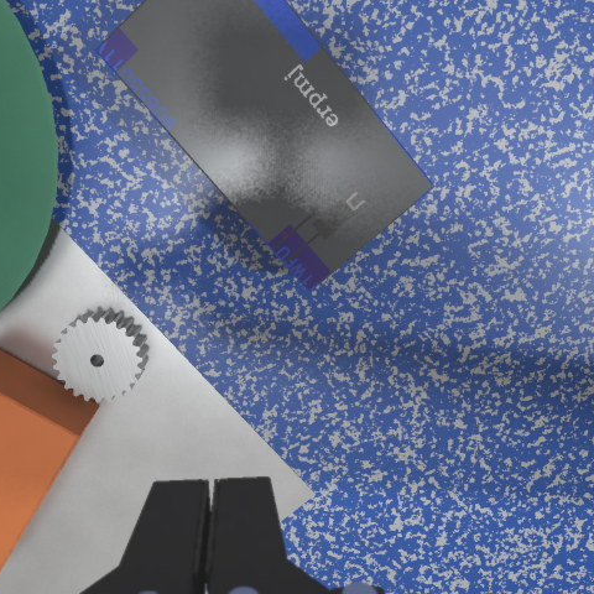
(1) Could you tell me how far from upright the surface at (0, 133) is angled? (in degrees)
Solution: 67 deg.
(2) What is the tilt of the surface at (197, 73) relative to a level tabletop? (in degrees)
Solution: 0 deg.
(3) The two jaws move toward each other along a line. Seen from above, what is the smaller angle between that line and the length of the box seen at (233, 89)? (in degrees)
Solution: 51 deg.
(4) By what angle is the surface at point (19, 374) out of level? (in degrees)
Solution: 90 deg.
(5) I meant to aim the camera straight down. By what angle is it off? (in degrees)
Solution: 14 deg.
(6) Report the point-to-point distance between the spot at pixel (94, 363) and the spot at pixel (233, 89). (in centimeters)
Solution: 13.8cm.
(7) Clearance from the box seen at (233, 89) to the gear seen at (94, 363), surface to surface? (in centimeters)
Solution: 7.5cm.
